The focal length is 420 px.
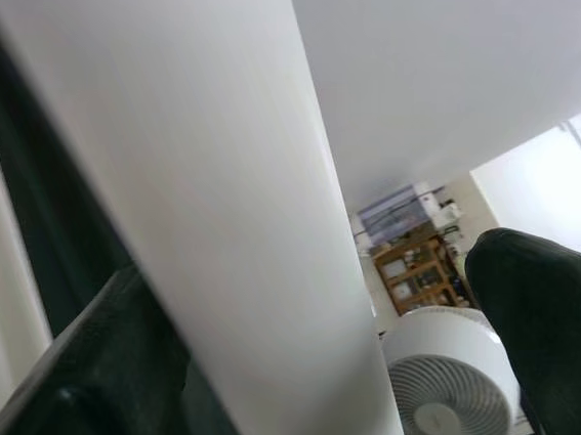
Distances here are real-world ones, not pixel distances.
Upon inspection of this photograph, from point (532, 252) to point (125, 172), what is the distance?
0.07 metres

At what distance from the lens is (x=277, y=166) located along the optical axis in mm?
61

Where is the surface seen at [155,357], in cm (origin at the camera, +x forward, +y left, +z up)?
(6.7, 2.1, -2.2)

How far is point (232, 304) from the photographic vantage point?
6.6cm

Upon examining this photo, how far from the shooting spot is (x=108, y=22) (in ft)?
0.19

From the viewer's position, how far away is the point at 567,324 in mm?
64

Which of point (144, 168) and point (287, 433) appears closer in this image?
point (144, 168)

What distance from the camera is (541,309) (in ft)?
0.23

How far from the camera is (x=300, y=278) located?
0.07 metres

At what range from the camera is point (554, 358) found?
6.7 centimetres

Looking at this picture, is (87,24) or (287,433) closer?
(87,24)

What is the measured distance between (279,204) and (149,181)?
0.061 ft

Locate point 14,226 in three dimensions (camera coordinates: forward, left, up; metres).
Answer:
(0.256, 0.164, -0.006)

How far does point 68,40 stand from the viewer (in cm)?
5.8

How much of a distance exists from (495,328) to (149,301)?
69 mm

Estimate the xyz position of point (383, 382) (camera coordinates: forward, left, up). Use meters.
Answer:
(0.085, -0.019, -0.034)

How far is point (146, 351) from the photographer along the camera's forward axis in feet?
0.21

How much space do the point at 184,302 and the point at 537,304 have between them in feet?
0.20
